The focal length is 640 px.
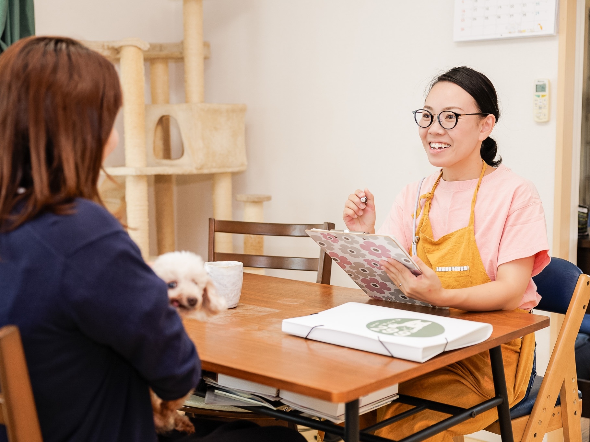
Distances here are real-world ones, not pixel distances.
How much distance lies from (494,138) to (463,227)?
37.3 inches

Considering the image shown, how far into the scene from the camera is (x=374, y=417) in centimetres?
146

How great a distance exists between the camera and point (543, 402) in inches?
56.7

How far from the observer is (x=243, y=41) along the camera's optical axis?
322cm

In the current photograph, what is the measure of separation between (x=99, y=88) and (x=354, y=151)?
208 centimetres

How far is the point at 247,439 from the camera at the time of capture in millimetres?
1065

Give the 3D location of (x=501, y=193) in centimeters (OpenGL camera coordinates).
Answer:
(50, 7, -155)

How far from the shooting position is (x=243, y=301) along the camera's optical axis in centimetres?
147

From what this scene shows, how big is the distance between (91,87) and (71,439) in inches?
17.9

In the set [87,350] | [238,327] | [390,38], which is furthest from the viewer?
[390,38]

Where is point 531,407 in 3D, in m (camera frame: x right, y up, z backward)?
(0.56, -0.44, -1.52)

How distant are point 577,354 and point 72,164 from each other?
2277mm

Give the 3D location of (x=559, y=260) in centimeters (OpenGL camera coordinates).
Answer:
(73, -11, -177)

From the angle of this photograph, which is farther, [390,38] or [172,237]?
[172,237]

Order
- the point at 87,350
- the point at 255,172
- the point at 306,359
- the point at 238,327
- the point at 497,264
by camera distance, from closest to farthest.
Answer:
the point at 87,350
the point at 306,359
the point at 238,327
the point at 497,264
the point at 255,172

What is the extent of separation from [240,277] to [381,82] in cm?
157

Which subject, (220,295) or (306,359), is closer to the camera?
(306,359)

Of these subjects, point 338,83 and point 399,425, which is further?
point 338,83

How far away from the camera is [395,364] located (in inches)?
39.0

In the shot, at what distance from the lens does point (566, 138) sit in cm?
226

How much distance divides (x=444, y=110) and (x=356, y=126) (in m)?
1.21

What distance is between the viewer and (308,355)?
1.04 meters

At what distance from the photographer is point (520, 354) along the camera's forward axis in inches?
56.3
